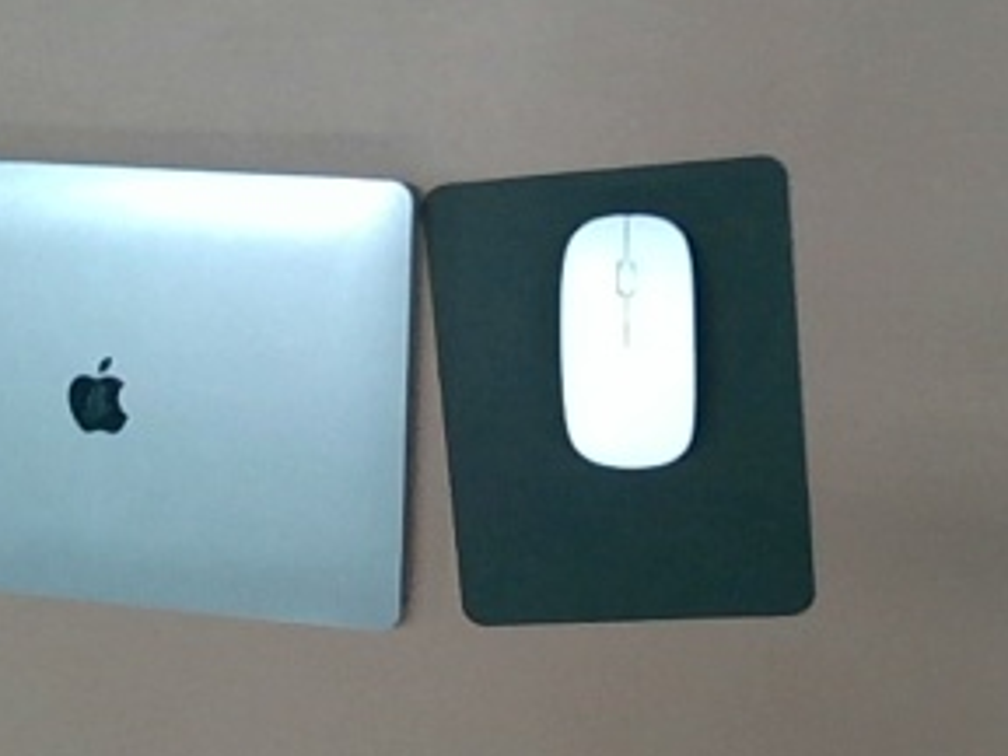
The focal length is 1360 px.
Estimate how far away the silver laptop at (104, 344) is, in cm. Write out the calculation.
Actual size: about 20.8 cm
Edge pixels: (93, 596), (113, 169)
Size in the image = sqrt((113 - 93)^2 + (596 - 169)^2) = 427 px
Depth = focal length * actual size / size in the image = 1360 * 20.8 / 427 = 66.2 cm
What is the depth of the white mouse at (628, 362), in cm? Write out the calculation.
Actual size: about 11.1 cm
Edge pixels: (628, 215), (628, 467)
Size in the image = 467 - 215 = 252 px
Depth = focal length * actual size / size in the image = 1360 * 11.1 / 252 = 59.9 cm
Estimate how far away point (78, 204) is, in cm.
63.3
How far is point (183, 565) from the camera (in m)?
0.652
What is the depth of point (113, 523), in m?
0.655
